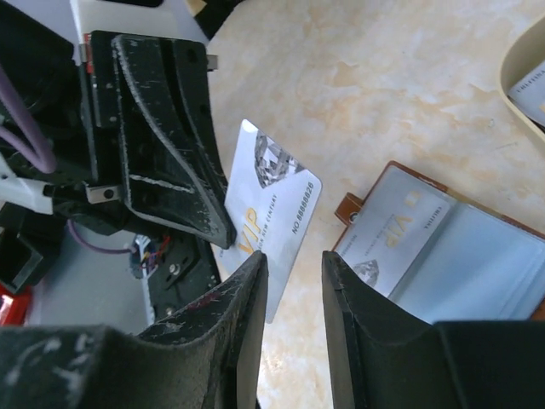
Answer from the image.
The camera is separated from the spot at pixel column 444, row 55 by 11.7 inches.
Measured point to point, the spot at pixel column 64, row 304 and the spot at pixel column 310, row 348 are 22.1 inches apart.
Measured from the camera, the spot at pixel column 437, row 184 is 10.4 inches away.
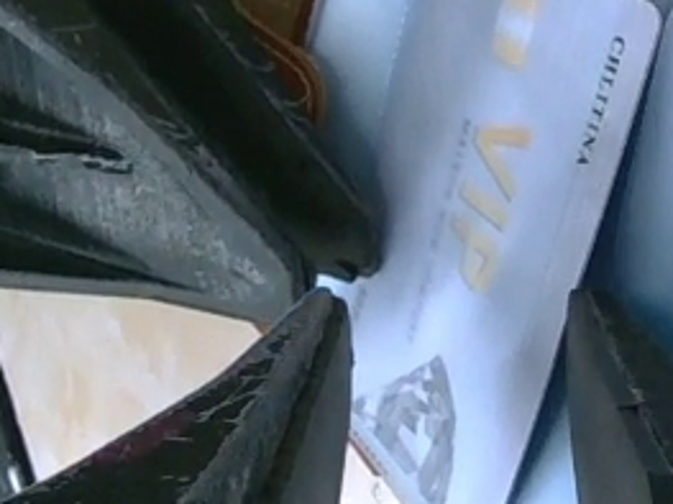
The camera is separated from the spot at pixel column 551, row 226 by 5.9 inches.
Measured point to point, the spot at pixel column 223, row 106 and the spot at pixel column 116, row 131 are 0.7 inches apart.
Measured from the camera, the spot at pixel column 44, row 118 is 7.3 inches away.
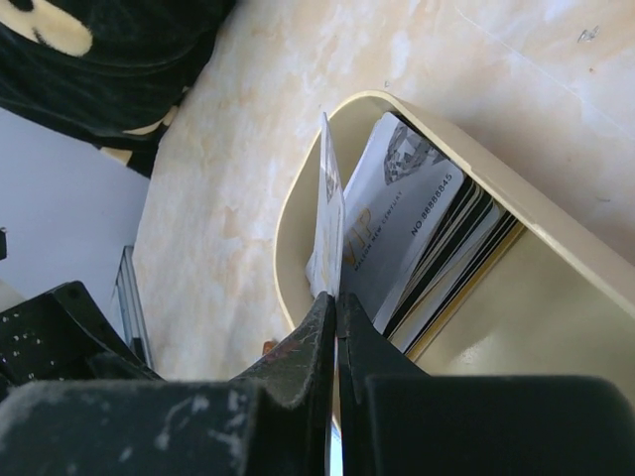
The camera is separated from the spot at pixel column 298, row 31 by 12.3 inches.
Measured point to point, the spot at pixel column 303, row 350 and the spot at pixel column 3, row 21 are 17.5 inches apart.
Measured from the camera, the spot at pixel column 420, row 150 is 5.9 inches away.
